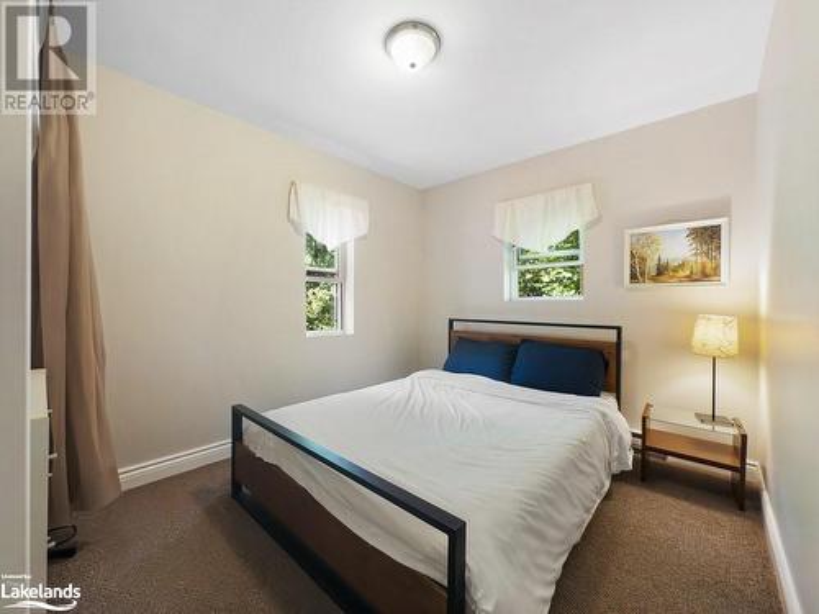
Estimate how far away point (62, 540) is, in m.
1.622
